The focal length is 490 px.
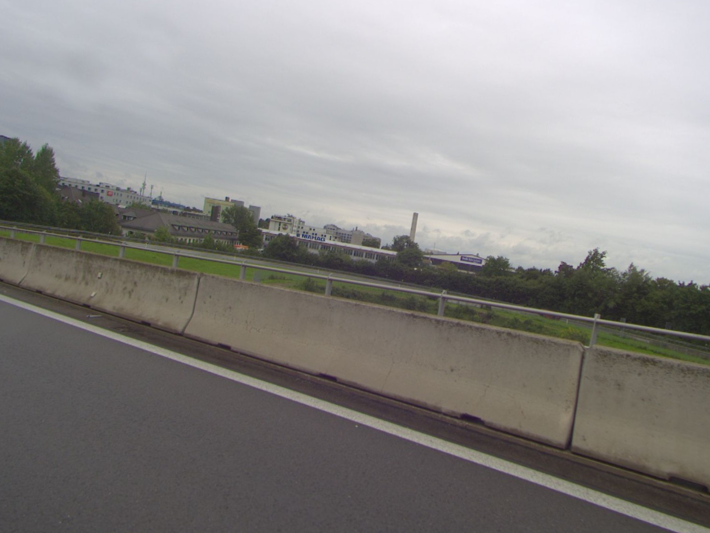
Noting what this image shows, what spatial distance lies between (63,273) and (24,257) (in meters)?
2.04

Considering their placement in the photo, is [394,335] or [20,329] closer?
[394,335]

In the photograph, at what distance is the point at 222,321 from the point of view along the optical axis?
25.7 feet

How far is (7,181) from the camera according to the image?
80.3m

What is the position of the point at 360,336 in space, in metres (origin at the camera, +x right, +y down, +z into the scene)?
(0.09, 0.87, 6.31)

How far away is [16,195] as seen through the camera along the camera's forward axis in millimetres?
81036

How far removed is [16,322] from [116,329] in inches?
53.2

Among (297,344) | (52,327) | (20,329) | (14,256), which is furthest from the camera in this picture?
(14,256)

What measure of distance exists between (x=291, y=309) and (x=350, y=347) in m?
1.15

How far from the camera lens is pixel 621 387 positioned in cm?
454

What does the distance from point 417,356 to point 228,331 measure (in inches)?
127

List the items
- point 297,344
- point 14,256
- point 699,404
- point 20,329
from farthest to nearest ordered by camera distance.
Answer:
1. point 14,256
2. point 20,329
3. point 297,344
4. point 699,404

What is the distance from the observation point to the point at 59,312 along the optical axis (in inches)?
372

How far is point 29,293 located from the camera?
11.4m

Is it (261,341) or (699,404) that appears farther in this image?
(261,341)

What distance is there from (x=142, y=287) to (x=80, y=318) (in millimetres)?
1249

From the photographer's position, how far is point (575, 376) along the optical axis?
4.78m

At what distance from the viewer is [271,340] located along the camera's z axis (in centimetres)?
713

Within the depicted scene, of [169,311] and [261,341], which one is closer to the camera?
[261,341]

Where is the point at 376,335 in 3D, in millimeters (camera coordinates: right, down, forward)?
(282, 839, 6195)

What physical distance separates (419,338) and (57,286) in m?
8.63

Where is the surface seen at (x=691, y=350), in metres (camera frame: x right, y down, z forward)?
(53.65, 12.79, 74.20)

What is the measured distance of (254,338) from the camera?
731 centimetres
